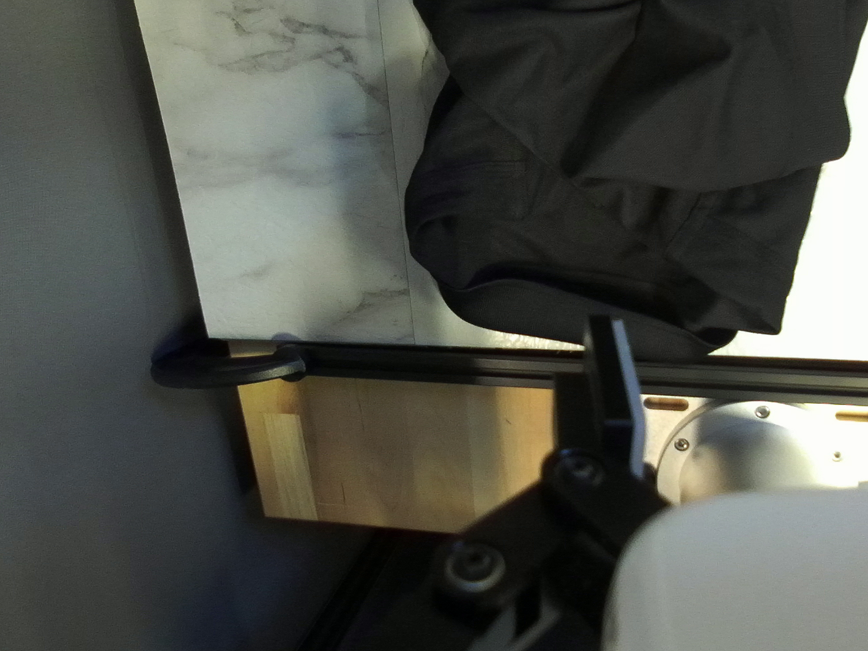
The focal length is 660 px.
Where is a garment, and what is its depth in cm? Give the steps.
Position in the image: (638, 125)
Opposite edges: (411, 179), (816, 179)
Span in pixels = 816 − 411 = 405 px
Real span ≈ 21.5 cm
Distance from the camera = focal length × real span / span in pixels = 660 × 21.5 / 405 = 35.0 cm
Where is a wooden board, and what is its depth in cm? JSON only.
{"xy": [382, 453], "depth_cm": 50.6}
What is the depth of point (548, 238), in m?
0.39
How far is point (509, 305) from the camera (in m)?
0.39
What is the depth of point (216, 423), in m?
0.54
